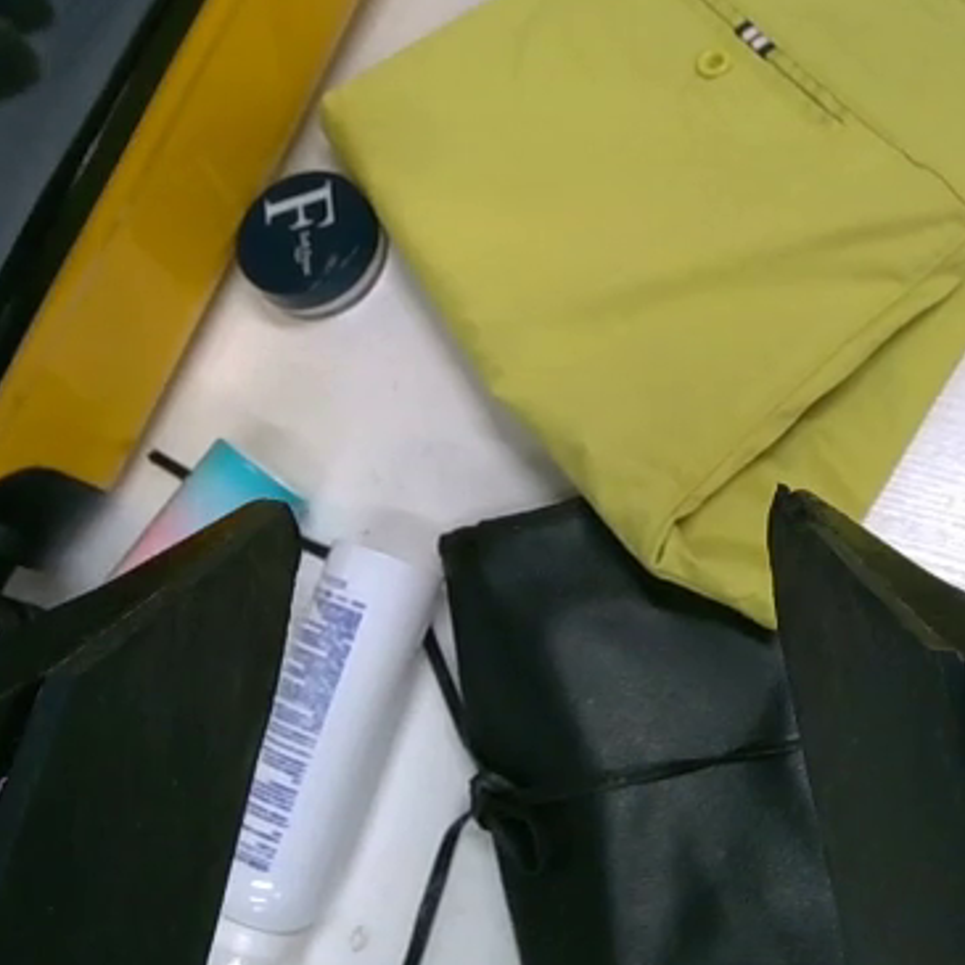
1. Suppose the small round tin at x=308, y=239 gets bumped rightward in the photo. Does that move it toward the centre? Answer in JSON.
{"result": "yes"}
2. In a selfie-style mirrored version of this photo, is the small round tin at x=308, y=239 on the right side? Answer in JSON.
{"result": "yes"}
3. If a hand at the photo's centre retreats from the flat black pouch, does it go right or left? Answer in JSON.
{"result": "left"}
